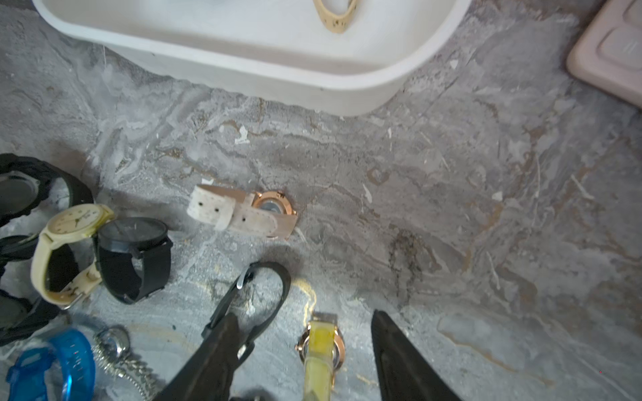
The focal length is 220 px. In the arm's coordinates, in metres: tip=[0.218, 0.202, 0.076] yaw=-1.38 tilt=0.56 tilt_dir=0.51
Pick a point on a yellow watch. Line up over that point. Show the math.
Yellow watch: at (321, 346)
Going straight down, the gripper lands at: (327, 280)
Error right in the picture ≈ -0.001 m
Error up in the picture ≈ -0.032 m
Picture right, in the arm's axes = (cos(yaw), sin(yaw)) = (cos(-1.38), sin(-1.38)) = (0.190, -0.982)
Picture up, in the arm's axes = (-sin(yaw), cos(yaw)) = (0.982, 0.190)
Move = error right × picture right + error up × picture up = -0.001 × (0.190, -0.982) + (-0.032) × (0.982, 0.190) = (-0.032, -0.005) m
Target = tip + move = (0.218, 0.202) + (-0.032, -0.005) = (0.186, 0.197) m
Length of the move = √((-0.032)² + (-0.005)²) = 0.032 m
Lined up already (within 0.02 m)? 0.032 ≥ 0.02, so no
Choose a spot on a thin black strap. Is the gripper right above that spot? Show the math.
Thin black strap: at (285, 279)
Going straight down, the gripper lands at: (327, 280)
Error right in the picture ≈ -0.027 m
Error up in the picture ≈ 0.003 m
Picture right, in the arm's axes = (cos(yaw), sin(yaw)) = (cos(-1.38), sin(-1.38)) = (0.190, -0.982)
Picture up, in the arm's axes = (-sin(yaw), cos(yaw)) = (0.982, 0.190)
Move = error right × picture right + error up × picture up = -0.027 × (0.190, -0.982) + 0.003 × (0.982, 0.190) = (-0.002, 0.027) m
Target = tip + move = (0.218, 0.202) + (-0.002, 0.027) = (0.216, 0.229) m
Length of the move = √((-0.002)² + 0.027²) = 0.027 m
Lined up (within 0.02 m)? 0.027 ≥ 0.02, so no
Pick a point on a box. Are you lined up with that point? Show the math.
Box: at (243, 72)
Going straight down, the gripper lands at: (327, 280)
Error right in the picture ≈ -0.032 m
Error up in the picture ≈ 0.106 m
Picture right, in the arm's axes = (cos(yaw), sin(yaw)) = (cos(-1.38), sin(-1.38)) = (0.190, -0.982)
Picture up, in the arm's axes = (-sin(yaw), cos(yaw)) = (0.982, 0.190)
Move = error right × picture right + error up × picture up = -0.032 × (0.190, -0.982) + 0.106 × (0.982, 0.190) = (0.098, 0.052) m
Target = tip + move = (0.218, 0.202) + (0.098, 0.052) = (0.316, 0.254) m
Length of the move = √(0.098² + 0.052²) = 0.111 m
Lined up (within 0.02 m)? 0.111 ≥ 0.02, so no
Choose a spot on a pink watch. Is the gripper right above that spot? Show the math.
Pink watch: at (243, 211)
Going straight down, the gripper lands at: (327, 280)
Error right in the picture ≈ -0.037 m
Error up in the picture ≈ 0.046 m
Picture right, in the arm's axes = (cos(yaw), sin(yaw)) = (cos(-1.38), sin(-1.38)) = (0.190, -0.982)
Picture up, in the arm's axes = (-sin(yaw), cos(yaw)) = (0.982, 0.190)
Move = error right × picture right + error up × picture up = -0.037 × (0.190, -0.982) + 0.046 × (0.982, 0.190) = (0.038, 0.045) m
Target = tip + move = (0.218, 0.202) + (0.038, 0.045) = (0.256, 0.247) m
Length of the move = √(0.038² + 0.045²) = 0.059 m
Lined up (within 0.02 m)? 0.059 ≥ 0.02, so no
